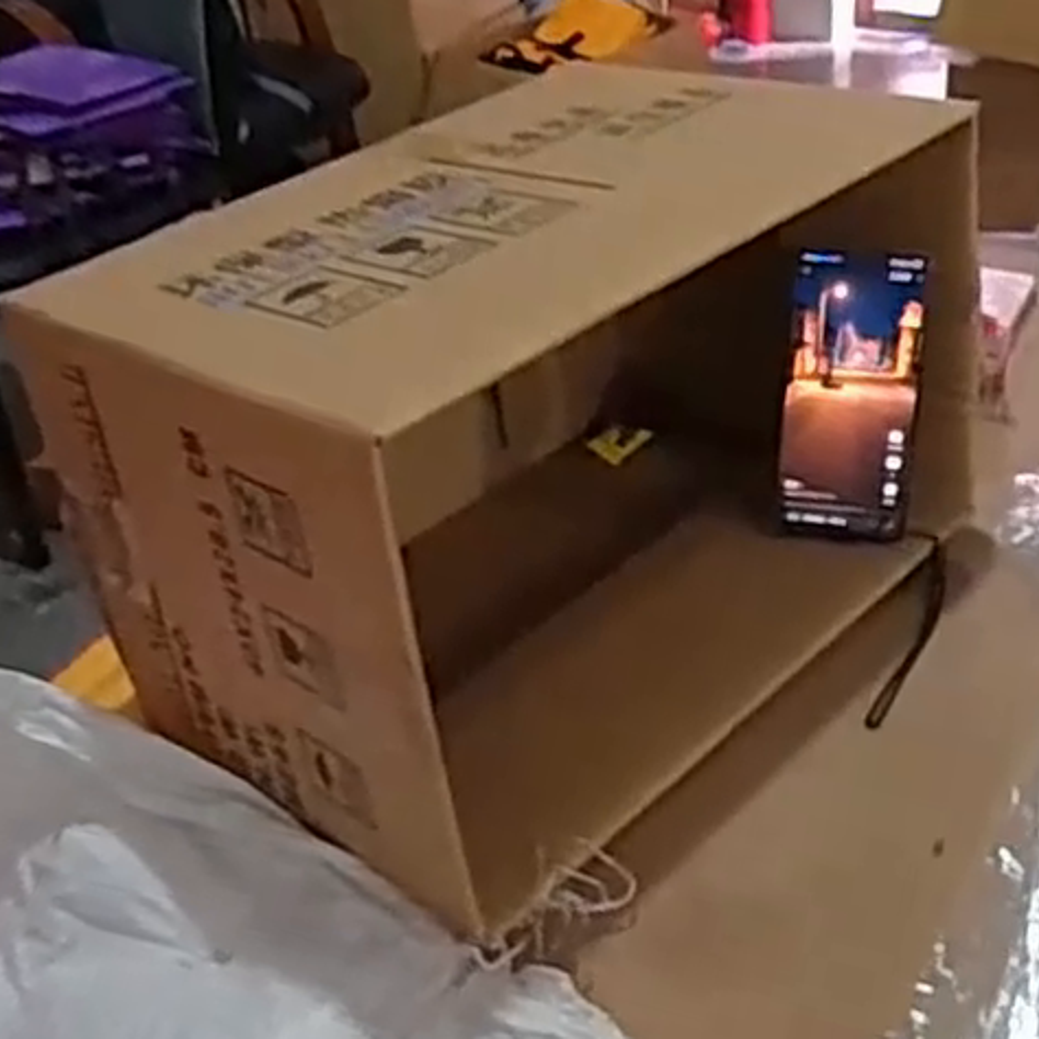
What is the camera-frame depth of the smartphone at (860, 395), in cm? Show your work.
Edge pixels: (864, 254), (837, 537)
Real size across the view ≈ 15.5 cm
Size in pixels = √((864 - 837)² + (537 - 254)²) = 284 px
Focal length ≈ 1400 px
Distance from the camera = focal length × real size / size in pixels = 1400 × 15.5 / 284 = 76.4 cm
